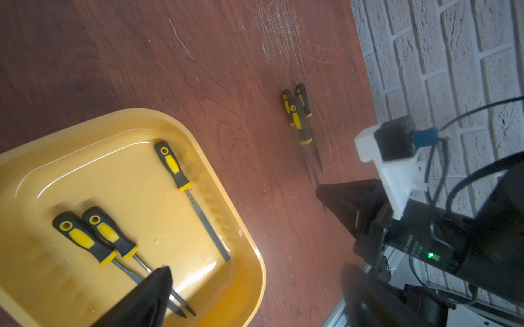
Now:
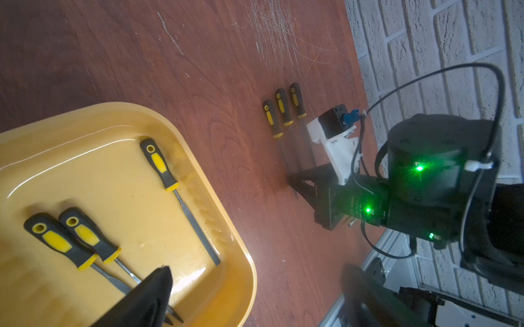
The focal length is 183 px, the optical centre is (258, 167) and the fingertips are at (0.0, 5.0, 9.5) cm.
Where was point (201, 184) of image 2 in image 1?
[213, 184]
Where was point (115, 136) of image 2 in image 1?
[131, 139]
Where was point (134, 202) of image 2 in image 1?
[149, 201]
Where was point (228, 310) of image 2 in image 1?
[238, 304]
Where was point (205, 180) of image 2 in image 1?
[216, 181]
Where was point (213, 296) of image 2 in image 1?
[223, 291]
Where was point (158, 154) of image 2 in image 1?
[171, 156]
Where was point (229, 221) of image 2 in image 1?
[240, 220]
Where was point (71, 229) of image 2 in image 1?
[94, 227]
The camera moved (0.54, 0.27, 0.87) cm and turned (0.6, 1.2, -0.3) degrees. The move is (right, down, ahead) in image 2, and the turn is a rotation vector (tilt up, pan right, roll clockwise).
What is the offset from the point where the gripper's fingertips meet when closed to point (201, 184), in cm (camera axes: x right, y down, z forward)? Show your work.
In image 1: (213, 184)
Lens distortion: small
Corrected for the turn = (213, 184) rotated by (-0.6, -1.2, 0.3) degrees = (209, 186)
Shift in x = 209 - 201 = 8 px, too small to triangulate
Depth ≈ 19.7 cm
Right of the camera = (x - centre x) × depth / focal length = (201 - 258) × 19.7 / 183 = -6.1 cm
Down from the camera = (y - centre y) × depth / focal length = (184 - 167) × 19.7 / 183 = 1.8 cm
From the fingertips = (right, down, depth) - fingertips = (-6.1, 1.8, 19.7) - (0.0, 5.0, 9.5) = (-6.1, -3.2, 10.2) cm
Would closing now pinch that exact spot? no
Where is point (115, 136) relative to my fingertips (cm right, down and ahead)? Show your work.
In image 1: (131, 139)
Lens distortion: small
Corrected for the turn = (131, 139) rotated by (-0.6, -1.2, 0.3) degrees = (126, 140)
Shift in x = 126 - 115 = 11 px
Pixels from centre = 126 - 258 = -132 px
Depth = (focal length × move right - pixels from centre × move ahead) / shift = (183 × 0.54 - (-132) × 0.87) / 11 = (98.82 - (-114.84)) / 11 = 213.66 / 11 = 19.4 cm
Right of the camera ≈ -15.1 cm
Down from the camera ≈ -3.1 cm
From the fingertips = (right, down, depth) - fingertips = (-15.1, -3.1, 19.4) - (0.0, 5.0, 9.5) = (-15.1, -8.1, 9.9) cm
Would closing now pinch that exact spot? no
